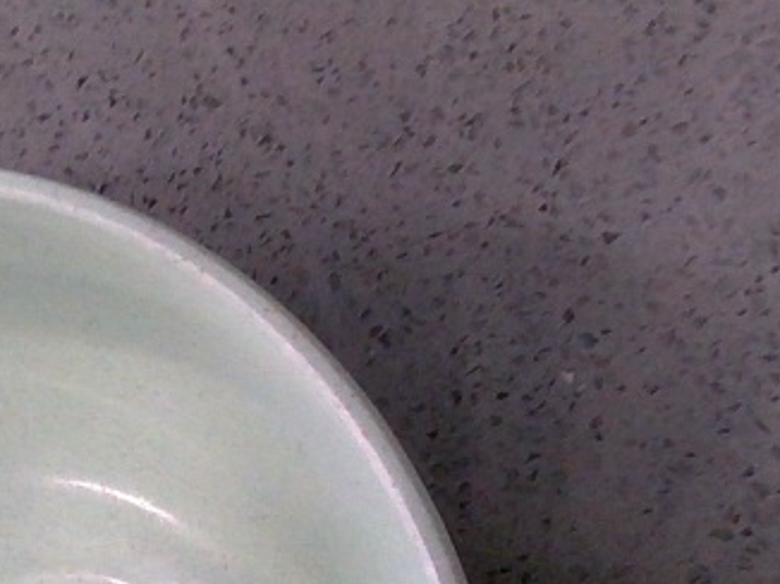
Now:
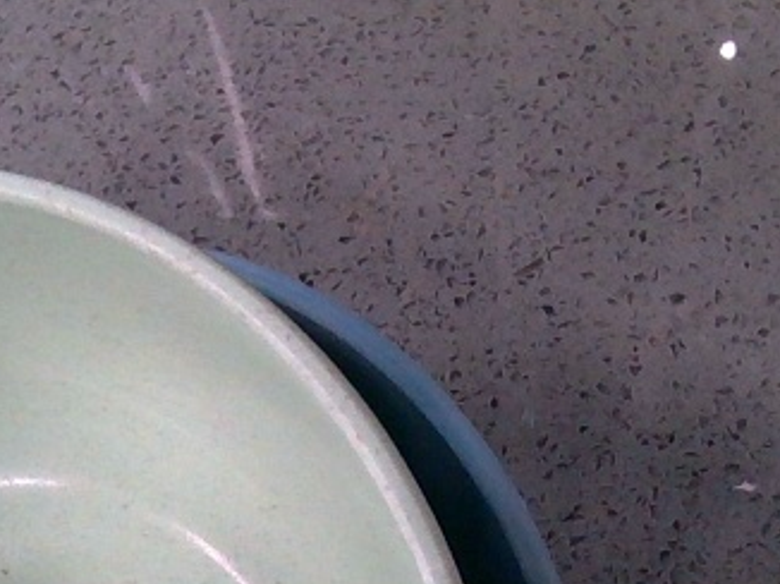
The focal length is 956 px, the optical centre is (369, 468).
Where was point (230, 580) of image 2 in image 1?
moved
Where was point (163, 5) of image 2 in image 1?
out of view
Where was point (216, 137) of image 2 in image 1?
out of view
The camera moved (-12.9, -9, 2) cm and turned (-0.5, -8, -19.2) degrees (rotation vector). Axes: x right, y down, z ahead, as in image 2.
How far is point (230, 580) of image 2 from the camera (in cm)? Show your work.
Match in image 1: it moved, so can't triangulate
Depth ≈ 13.8 cm
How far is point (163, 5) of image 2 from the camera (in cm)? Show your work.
Match in image 1: out of view, so can't triangulate
Depth ≈ 24.2 cm
